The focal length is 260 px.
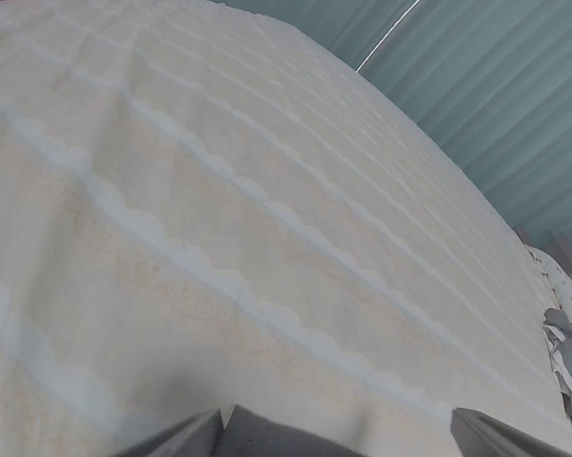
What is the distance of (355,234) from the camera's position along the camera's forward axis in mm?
223

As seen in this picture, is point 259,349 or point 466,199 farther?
point 466,199

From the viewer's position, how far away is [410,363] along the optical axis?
0.518 ft

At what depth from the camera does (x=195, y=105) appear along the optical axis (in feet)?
0.76

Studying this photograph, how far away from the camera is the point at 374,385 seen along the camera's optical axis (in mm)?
133

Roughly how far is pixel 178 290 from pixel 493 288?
46.7cm

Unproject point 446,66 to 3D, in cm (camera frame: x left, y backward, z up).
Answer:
(-74.0, -108.8, 85.7)

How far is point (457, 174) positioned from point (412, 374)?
2.873 ft

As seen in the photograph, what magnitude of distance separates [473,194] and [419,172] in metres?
0.48

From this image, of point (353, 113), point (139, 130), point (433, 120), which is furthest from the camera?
point (433, 120)

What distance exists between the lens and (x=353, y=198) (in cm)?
26.3

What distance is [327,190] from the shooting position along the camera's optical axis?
24.7 cm

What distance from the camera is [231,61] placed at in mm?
351

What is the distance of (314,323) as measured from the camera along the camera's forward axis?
0.471ft

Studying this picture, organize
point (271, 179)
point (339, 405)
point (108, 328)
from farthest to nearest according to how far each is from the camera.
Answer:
point (271, 179)
point (339, 405)
point (108, 328)

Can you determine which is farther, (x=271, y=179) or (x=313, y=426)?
(x=271, y=179)

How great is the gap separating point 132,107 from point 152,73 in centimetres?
7.5

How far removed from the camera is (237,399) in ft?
0.32

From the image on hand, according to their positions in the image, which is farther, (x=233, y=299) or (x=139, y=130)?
(x=139, y=130)

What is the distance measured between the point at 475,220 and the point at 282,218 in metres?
0.59

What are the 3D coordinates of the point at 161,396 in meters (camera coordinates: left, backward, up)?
(0.052, -0.087, -0.063)

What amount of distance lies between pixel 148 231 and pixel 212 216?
0.128ft

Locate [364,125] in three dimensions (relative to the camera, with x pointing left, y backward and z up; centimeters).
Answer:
(-13.8, -46.7, 19.4)
